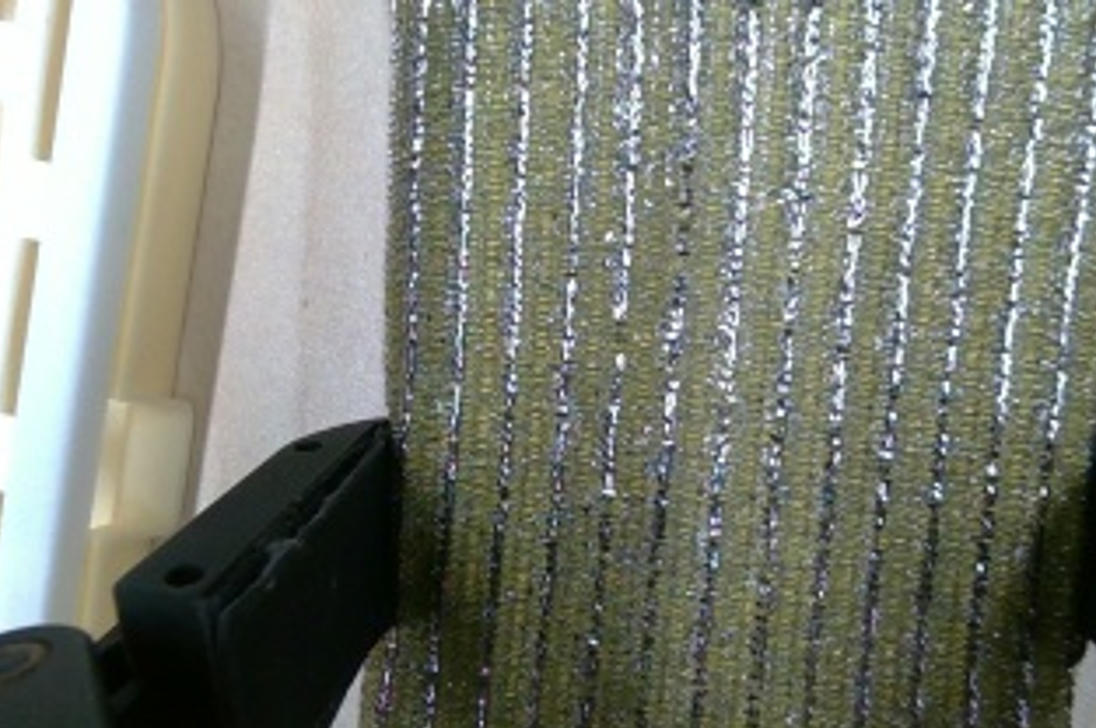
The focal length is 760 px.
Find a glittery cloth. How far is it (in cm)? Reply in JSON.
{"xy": [765, 211], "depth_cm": 7.9}
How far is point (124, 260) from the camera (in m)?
0.094
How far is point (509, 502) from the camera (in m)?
0.084
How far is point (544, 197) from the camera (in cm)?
8.0
